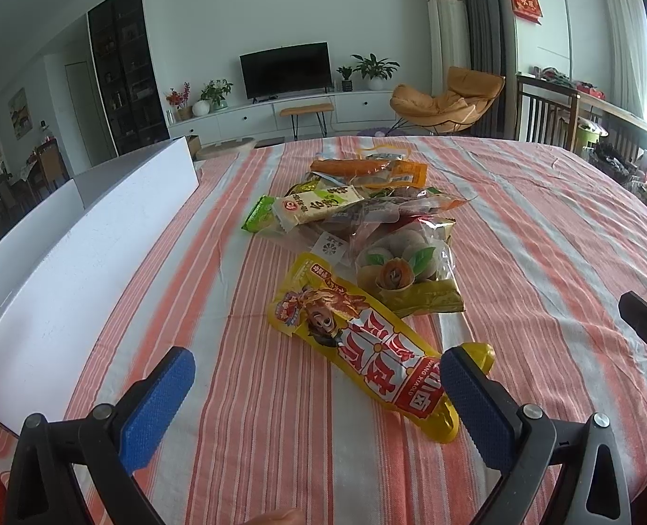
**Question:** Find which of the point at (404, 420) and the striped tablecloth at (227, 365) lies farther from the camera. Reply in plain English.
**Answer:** As for the point at (404, 420) and the striped tablecloth at (227, 365), the farther away is the striped tablecloth at (227, 365).

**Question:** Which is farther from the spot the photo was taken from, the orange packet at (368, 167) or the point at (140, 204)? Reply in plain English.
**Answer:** Between the orange packet at (368, 167) and the point at (140, 204), the one lying at greater depth is the orange packet at (368, 167).

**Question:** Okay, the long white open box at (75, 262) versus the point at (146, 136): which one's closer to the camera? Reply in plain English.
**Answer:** For the long white open box at (75, 262) versus the point at (146, 136), closer to the camera is the long white open box at (75, 262).

